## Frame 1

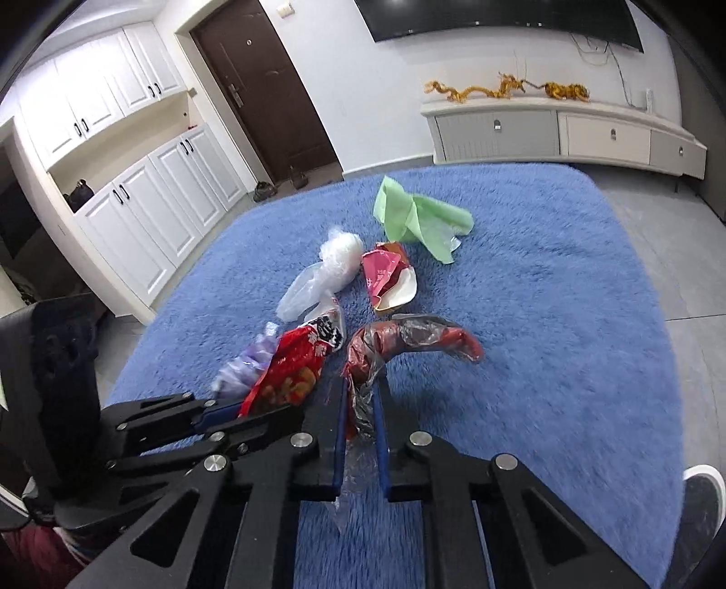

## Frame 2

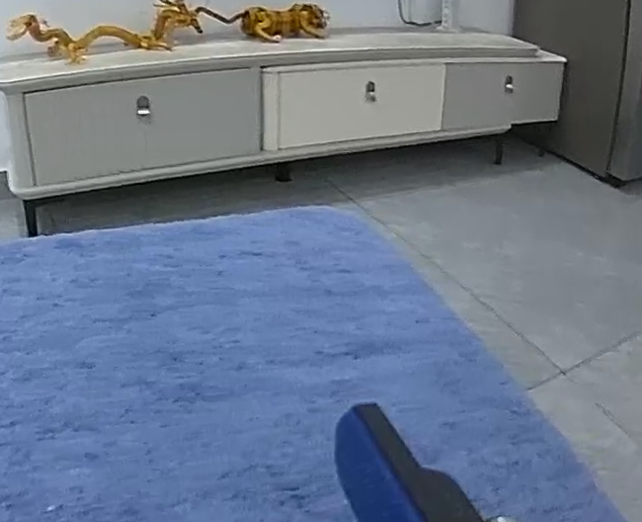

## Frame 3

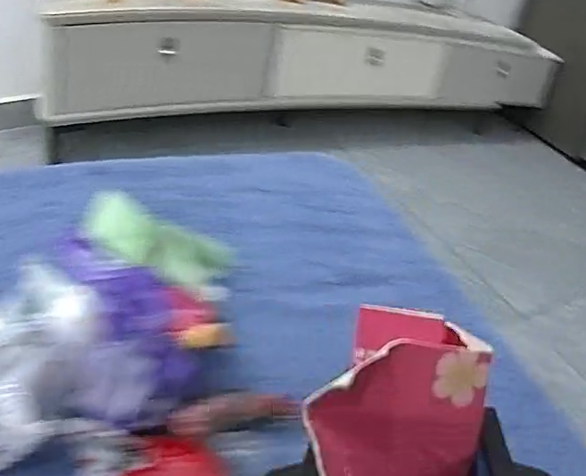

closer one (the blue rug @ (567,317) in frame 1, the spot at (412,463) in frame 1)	the spot at (412,463) in frame 1
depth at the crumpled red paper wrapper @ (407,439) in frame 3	92 mm
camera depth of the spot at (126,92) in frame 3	1365 mm
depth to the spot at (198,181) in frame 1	1763 mm
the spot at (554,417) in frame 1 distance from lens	106 mm
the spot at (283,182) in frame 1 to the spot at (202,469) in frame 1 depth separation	2232 mm
